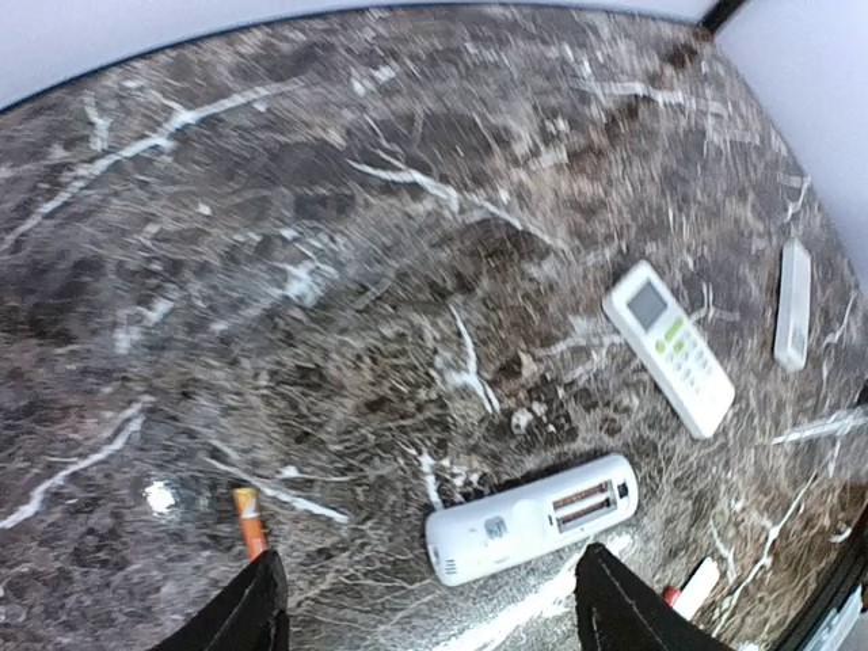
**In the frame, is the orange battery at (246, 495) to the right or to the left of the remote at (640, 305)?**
left

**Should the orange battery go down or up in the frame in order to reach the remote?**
up

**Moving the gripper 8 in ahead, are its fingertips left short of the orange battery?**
no

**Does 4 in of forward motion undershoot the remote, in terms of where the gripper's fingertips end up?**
yes

